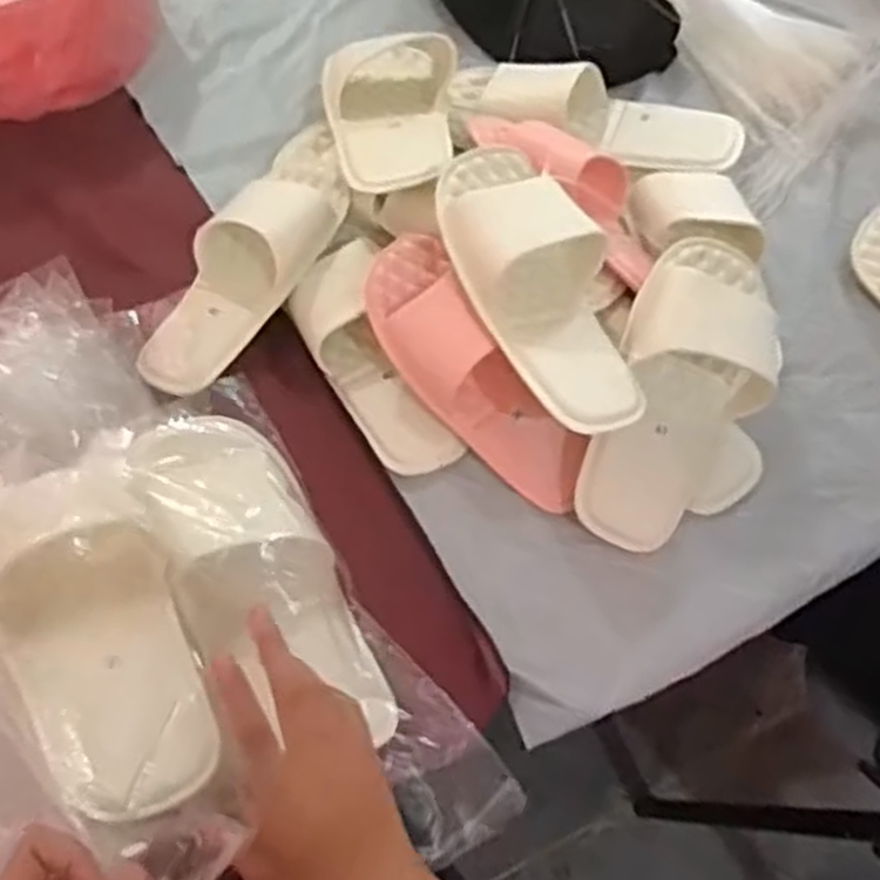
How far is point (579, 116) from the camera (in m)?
0.762
